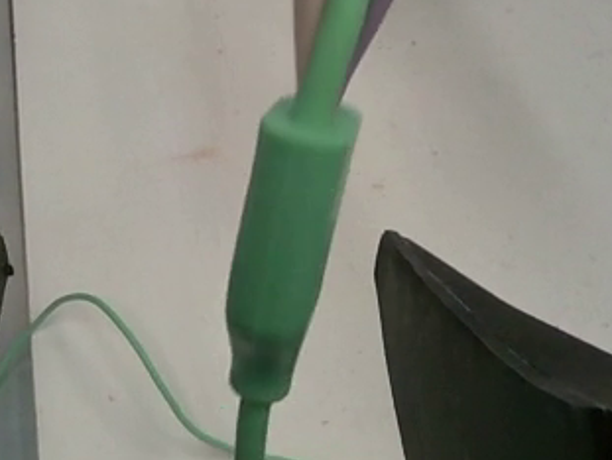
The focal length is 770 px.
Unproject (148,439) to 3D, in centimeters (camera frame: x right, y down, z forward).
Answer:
(-7.4, 9.8, 36.3)

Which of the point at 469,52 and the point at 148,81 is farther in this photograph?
the point at 469,52

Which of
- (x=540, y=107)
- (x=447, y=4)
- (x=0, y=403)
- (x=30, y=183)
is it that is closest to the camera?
(x=0, y=403)

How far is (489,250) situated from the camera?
0.441 m

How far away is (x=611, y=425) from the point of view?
70 mm

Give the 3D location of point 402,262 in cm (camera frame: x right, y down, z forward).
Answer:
(1.6, 0.5, 13.7)

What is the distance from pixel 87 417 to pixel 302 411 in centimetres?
10.2

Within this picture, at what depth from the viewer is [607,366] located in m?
0.093

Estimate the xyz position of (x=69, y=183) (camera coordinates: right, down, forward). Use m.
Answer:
(-0.137, -0.027, 0.435)

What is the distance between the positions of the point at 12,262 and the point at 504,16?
37.1 centimetres

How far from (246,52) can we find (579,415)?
458mm

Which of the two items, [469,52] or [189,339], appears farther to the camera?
[469,52]

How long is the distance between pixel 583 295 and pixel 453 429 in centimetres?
34.6

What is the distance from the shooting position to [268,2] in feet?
1.754

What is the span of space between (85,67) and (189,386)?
22.8 cm

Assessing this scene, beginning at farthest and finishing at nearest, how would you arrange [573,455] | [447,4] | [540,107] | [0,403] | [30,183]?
[447,4] → [540,107] → [30,183] → [0,403] → [573,455]

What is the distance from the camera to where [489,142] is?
19.06 inches

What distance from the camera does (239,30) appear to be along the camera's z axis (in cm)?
51.7

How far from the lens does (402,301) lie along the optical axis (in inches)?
5.37

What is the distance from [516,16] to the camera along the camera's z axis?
0.551m

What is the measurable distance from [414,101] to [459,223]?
9.3 cm

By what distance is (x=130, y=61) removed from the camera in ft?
1.613

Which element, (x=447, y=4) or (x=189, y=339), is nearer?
(x=189, y=339)
